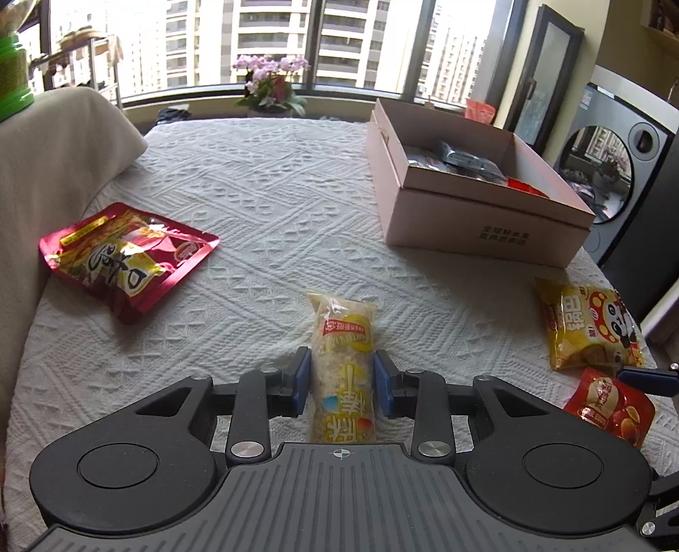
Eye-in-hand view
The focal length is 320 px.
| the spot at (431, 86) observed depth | 185.2 cm. |
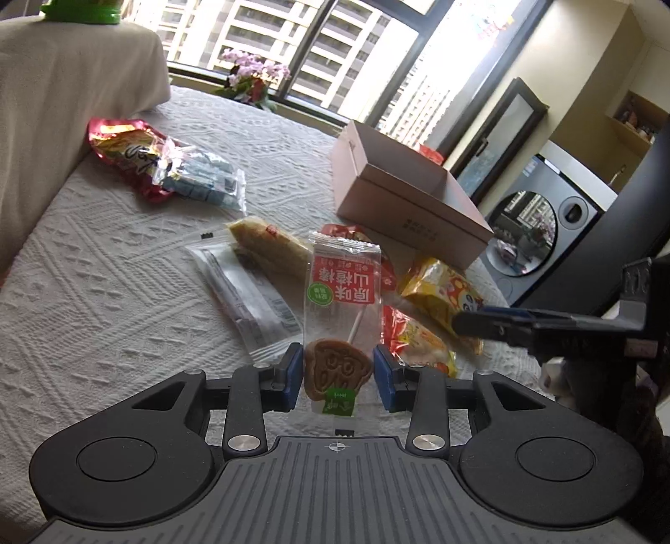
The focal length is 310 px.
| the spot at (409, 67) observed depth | 177.1 cm. |
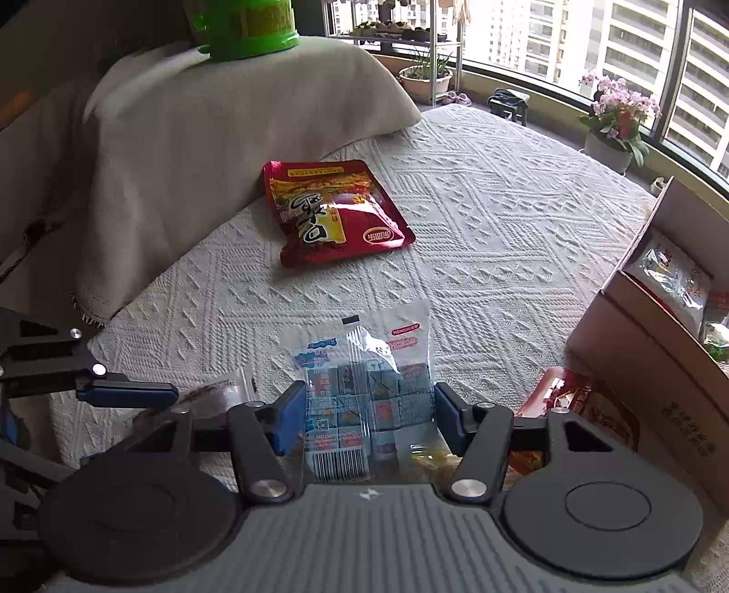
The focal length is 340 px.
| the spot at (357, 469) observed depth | 11.7 cm. |
